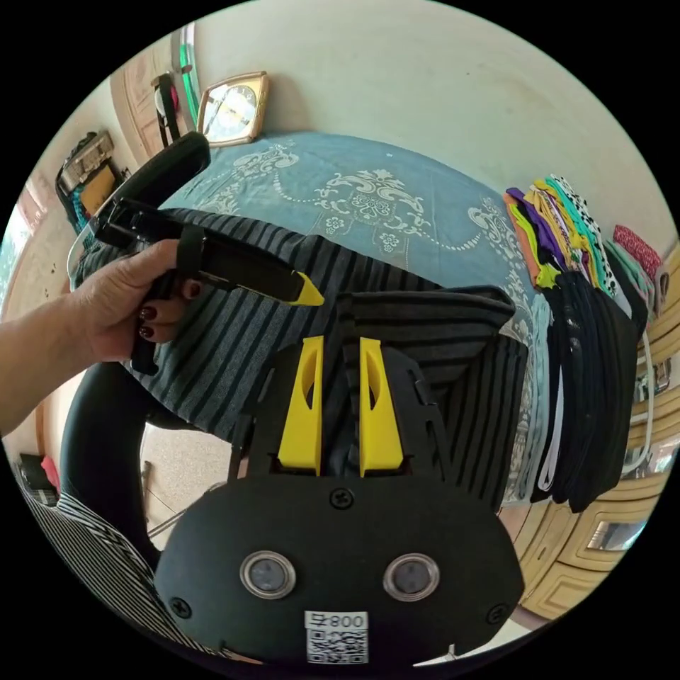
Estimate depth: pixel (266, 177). Around 0.441 metres.
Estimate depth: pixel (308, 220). Around 0.387 metres.
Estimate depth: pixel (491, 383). Around 0.289 metres.
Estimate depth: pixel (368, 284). Around 0.312 metres.
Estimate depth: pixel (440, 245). Around 0.399 metres.
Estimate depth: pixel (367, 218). Around 0.403 metres.
